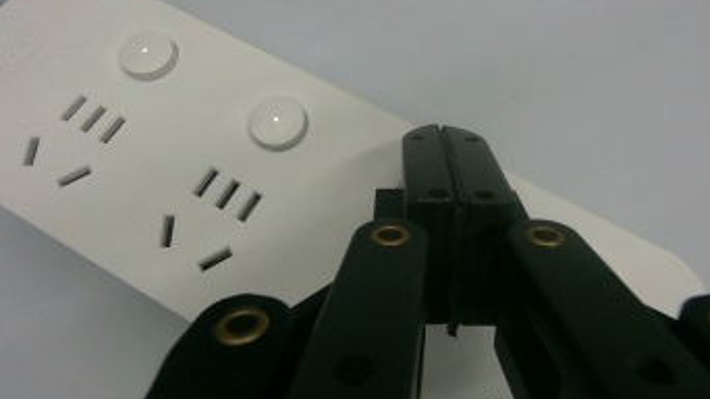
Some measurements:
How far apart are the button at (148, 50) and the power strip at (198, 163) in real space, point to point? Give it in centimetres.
Somewhere around 4 cm.

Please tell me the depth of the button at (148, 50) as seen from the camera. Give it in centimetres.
Estimated at 12 cm.

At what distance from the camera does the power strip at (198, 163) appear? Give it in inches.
About 4 in from the camera.

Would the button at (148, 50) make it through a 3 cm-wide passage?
yep

